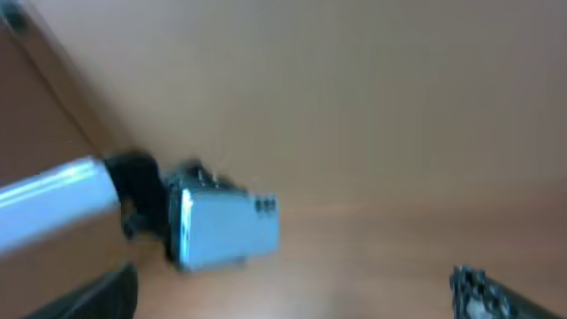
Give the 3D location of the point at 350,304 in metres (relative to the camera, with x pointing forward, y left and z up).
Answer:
(0.570, -0.117, -0.254)

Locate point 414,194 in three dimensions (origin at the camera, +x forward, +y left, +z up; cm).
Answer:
(74.0, -29.9, -8.0)

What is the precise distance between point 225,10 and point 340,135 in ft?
1.188

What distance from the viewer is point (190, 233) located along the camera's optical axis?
0.299 m

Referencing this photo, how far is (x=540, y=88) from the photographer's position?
1.724ft

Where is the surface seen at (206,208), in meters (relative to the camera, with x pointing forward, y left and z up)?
(0.317, 0.073, -0.047)

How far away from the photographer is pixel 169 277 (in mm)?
892

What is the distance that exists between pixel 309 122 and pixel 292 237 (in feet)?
0.940

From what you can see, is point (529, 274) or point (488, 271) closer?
point (529, 274)

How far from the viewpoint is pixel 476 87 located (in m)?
0.568

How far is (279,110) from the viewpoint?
30.58 inches

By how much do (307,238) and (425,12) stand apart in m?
0.530

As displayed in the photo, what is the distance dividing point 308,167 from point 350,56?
0.303 metres

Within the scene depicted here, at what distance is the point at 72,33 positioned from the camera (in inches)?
36.03

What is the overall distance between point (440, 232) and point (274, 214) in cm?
38.4

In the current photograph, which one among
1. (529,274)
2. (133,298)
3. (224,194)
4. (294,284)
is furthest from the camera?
(294,284)

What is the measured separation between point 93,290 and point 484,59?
63.1 centimetres

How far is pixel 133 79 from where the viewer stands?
92.9cm

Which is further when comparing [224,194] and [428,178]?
[428,178]

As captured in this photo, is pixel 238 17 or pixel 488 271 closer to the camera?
pixel 488 271

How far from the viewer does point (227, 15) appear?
2.283 ft

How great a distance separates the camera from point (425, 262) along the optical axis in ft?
1.895

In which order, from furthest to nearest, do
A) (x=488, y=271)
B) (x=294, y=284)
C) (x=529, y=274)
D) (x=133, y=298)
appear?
(x=294, y=284), (x=488, y=271), (x=529, y=274), (x=133, y=298)
